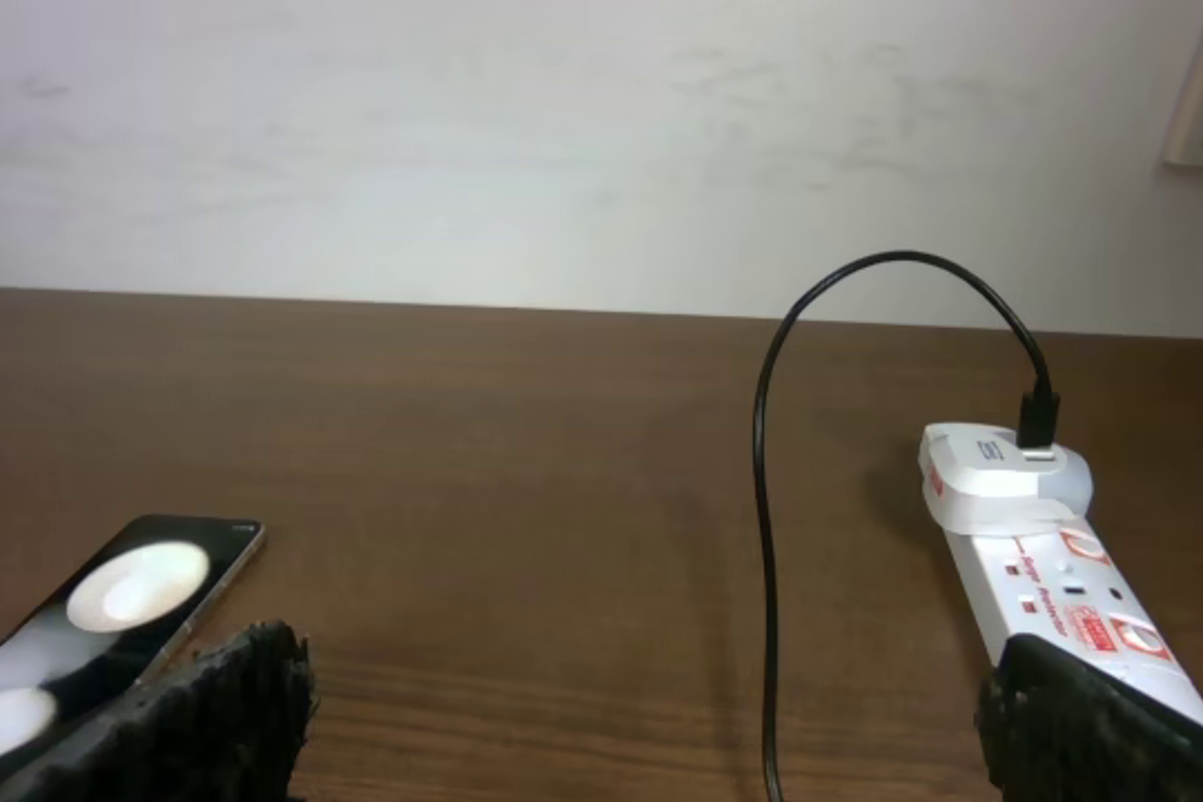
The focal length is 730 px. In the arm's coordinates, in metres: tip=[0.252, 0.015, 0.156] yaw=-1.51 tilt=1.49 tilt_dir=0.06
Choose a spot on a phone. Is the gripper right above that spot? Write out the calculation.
Phone: at (103, 633)
Where the gripper would land: below the picture
Gap right in the picture ≈ -0.236 m
Gap up in the picture ≈ 0.152 m
Picture right, in the arm's axes = (cos(yaw), sin(yaw)) = (cos(-1.51), sin(-1.51)) = (0.061, -0.998)
Picture up, in the arm's axes = (-sin(yaw), cos(yaw)) = (0.998, 0.061)
Move = gap right × picture right + gap up × picture up = -0.236 × (0.061, -0.998) + 0.152 × (0.998, 0.061) = (0.137, 0.245) m
Goal = tip + move = (0.252, 0.015) + (0.137, 0.245) = (0.389, 0.260) m
Length of the move = √(0.137² + 0.245²) = 0.281 m
Lined up (within 0.02 m)? 0.281 ≥ 0.02, so no
